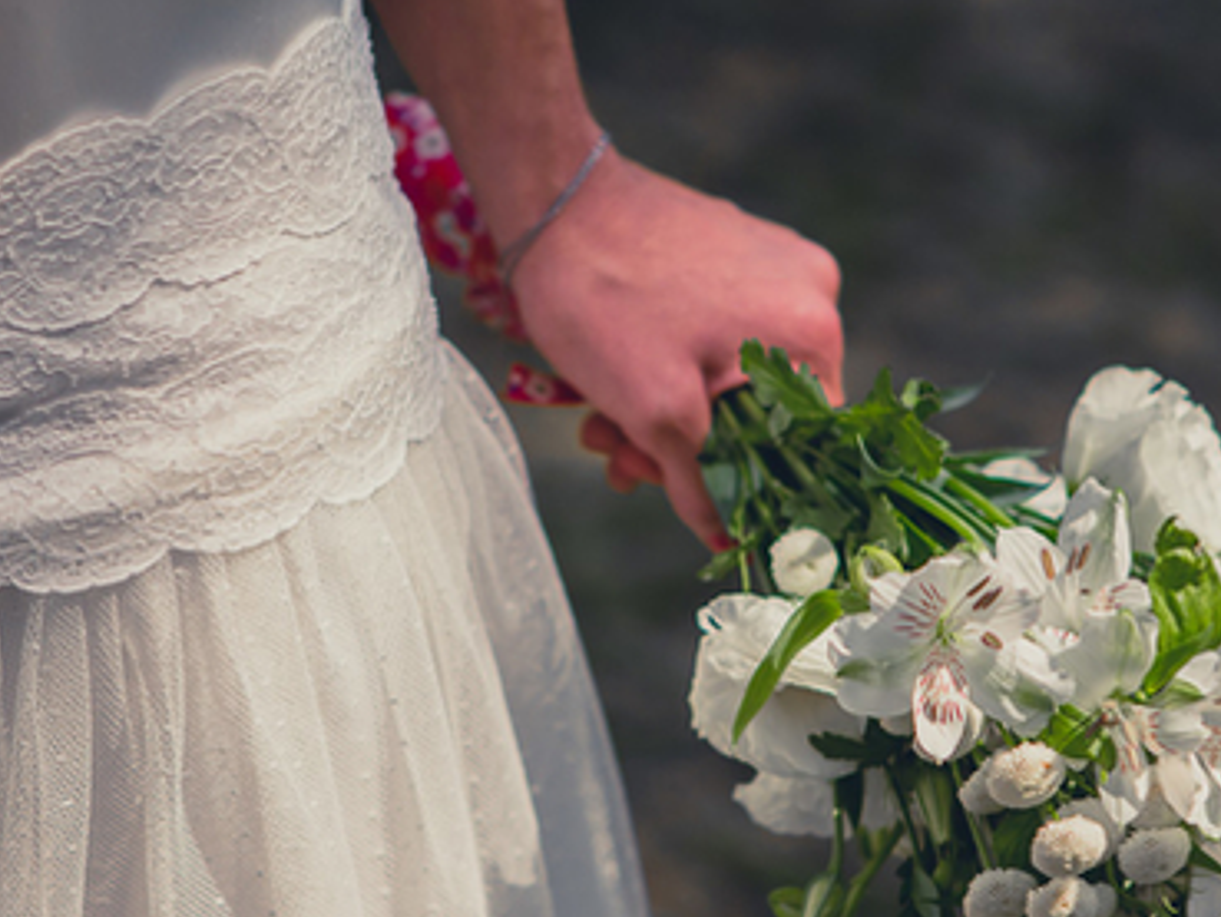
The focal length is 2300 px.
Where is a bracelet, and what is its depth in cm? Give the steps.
Position in the image: (550, 213)
Edge pixels: (501, 279), (607, 130)
Apparent size = √((607 - 501)² + (279 - 130)²) = 183 px
Actual size ≈ 6.4 cm
Depth = focal length · actual size / apparent size = 2300 · 6.4 / 183 = 80.4 cm
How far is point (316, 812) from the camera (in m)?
0.646
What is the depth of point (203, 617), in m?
0.632
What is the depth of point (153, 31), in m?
0.609
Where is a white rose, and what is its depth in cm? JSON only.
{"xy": [1156, 458], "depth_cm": 68.0}
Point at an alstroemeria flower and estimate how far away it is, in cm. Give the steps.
Position in the image: (931, 650)
Edge pixels: (885, 713), (994, 564)
Apparent size = √((994 - 885)² + (713 - 564)²) = 185 px
Actual size ≈ 5.2 cm
Depth = focal length · actual size / apparent size = 2300 · 5.2 / 185 = 64.6 cm
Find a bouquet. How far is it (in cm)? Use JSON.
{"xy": [1060, 723], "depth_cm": 62.2}
